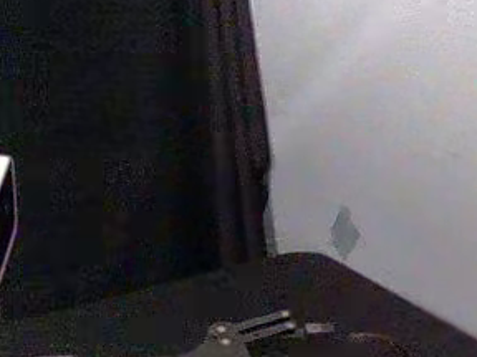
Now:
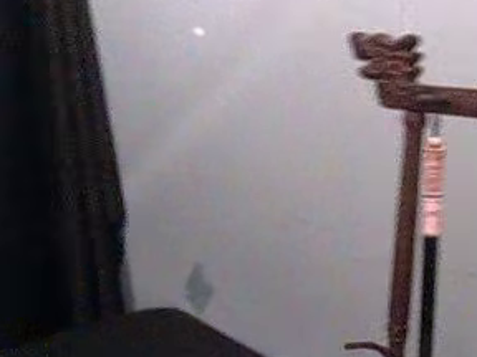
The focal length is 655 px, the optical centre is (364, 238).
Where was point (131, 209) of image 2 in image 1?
[276, 156]
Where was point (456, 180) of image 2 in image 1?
out of view
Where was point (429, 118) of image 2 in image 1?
out of view
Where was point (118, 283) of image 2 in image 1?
[263, 228]
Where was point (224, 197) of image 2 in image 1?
[375, 138]
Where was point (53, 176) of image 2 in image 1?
[205, 120]
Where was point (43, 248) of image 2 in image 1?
[194, 192]
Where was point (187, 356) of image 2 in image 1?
[335, 299]
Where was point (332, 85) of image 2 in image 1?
out of view
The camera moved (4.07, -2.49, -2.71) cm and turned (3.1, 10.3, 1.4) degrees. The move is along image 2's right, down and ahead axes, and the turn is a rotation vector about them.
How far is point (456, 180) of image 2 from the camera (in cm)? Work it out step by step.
Same point in image 1: out of view, so can't triangulate
Depth by eye ≈ 52.2 cm
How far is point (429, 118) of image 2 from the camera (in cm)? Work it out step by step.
Same point in image 1: out of view, so can't triangulate
Depth by eye ≈ 33.0 cm
